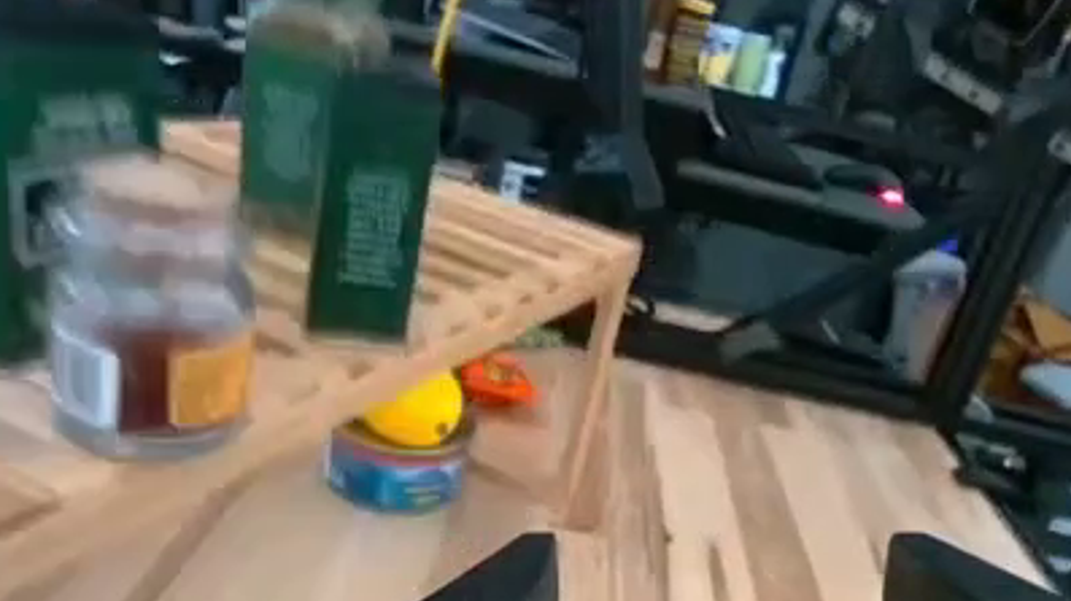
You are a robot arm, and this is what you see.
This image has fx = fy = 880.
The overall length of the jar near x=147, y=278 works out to 67 mm.
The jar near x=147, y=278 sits 182 mm from the camera.
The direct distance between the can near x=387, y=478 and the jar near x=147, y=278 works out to 306 mm.
